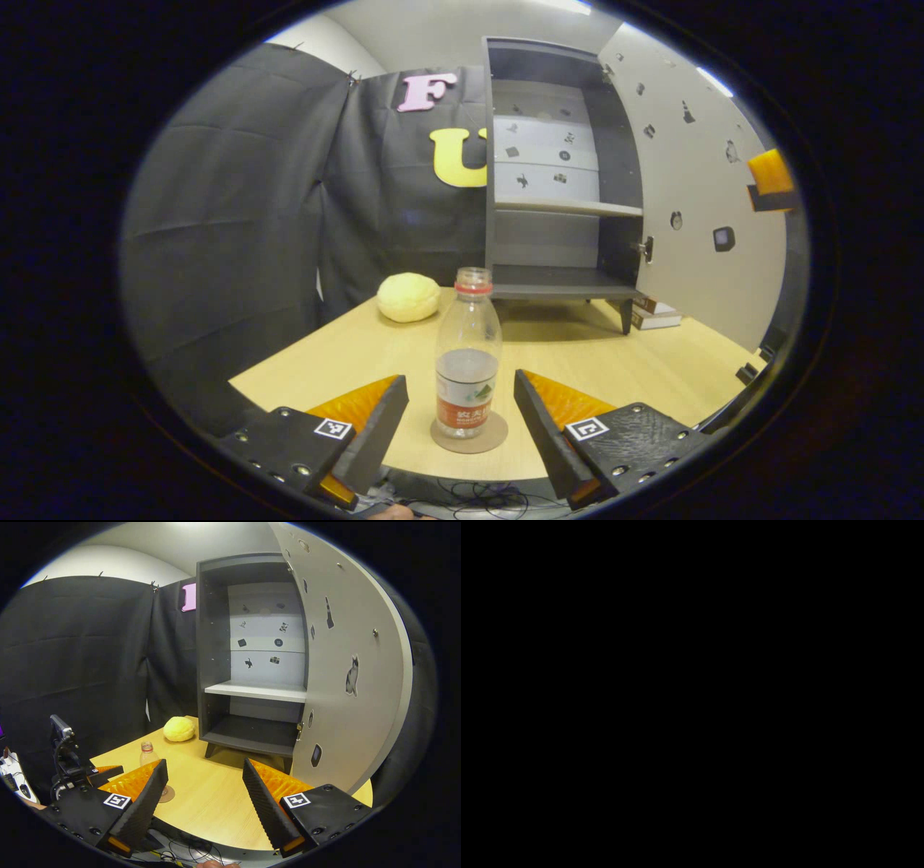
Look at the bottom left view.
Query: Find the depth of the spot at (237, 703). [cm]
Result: I'd estimate 68.9 cm.
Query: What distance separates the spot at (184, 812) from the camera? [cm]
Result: Around 30.3 cm.
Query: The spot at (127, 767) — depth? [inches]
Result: Its depth is about 18.0 in.
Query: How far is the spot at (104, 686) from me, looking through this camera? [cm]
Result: The spot at (104, 686) sits about 79.2 cm away.
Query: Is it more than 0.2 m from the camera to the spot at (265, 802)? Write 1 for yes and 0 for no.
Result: 0
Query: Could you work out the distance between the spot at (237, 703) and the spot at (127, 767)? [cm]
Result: It comes to 58.1 cm.
